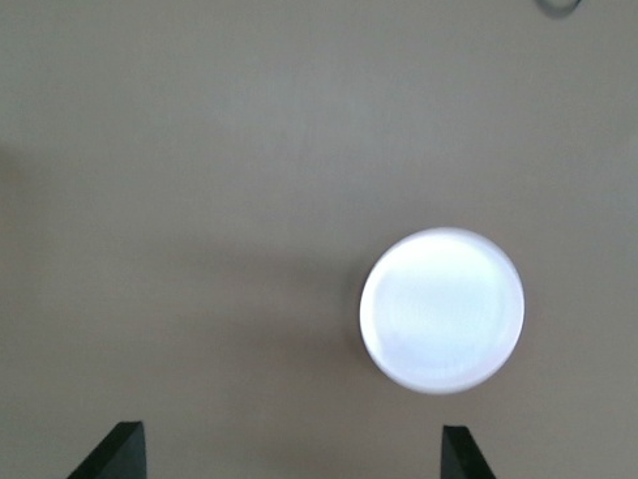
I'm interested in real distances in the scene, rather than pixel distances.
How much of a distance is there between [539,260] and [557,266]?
2.3 centimetres

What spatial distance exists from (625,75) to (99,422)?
72.7cm

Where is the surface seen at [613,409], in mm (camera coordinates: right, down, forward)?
(355, 204, 588)

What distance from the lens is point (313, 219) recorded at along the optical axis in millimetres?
578

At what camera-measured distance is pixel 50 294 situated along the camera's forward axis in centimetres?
58.9

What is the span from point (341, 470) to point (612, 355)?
0.352 meters

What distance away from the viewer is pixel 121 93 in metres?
0.570

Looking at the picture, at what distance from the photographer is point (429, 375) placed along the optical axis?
584mm

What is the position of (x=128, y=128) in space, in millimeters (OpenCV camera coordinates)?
(-213, -124, 573)

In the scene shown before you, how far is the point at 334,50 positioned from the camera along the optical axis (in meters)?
0.561

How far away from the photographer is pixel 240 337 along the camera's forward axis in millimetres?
590

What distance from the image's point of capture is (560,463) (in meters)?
0.594

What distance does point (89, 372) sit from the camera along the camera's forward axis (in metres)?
0.595

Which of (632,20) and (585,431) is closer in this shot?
(632,20)

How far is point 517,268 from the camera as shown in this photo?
1.896 feet

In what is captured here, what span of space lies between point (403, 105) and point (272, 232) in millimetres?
206

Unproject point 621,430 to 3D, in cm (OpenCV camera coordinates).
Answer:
(36.6, 23.1, 59.0)

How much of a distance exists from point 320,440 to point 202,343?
0.182 m

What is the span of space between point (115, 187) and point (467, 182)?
0.399 metres
